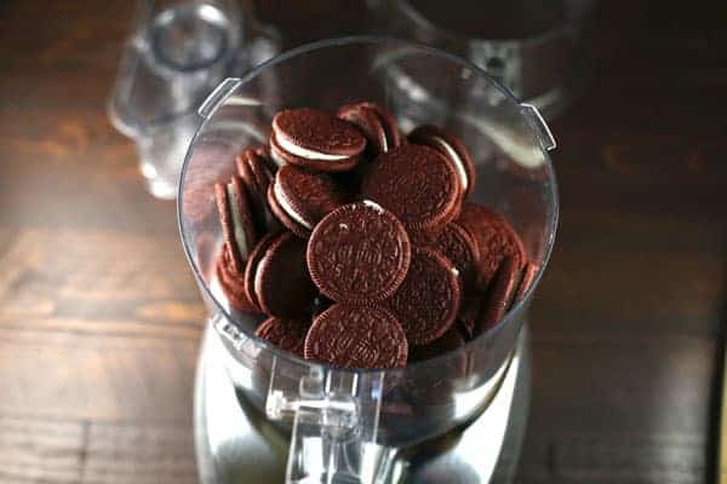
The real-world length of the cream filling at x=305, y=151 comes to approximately 3.5 centimetres.
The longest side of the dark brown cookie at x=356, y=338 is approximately 4.4 centimetres.
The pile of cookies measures 15.1 centimetres across.
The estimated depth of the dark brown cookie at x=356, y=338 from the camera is 66.1 centimetres.
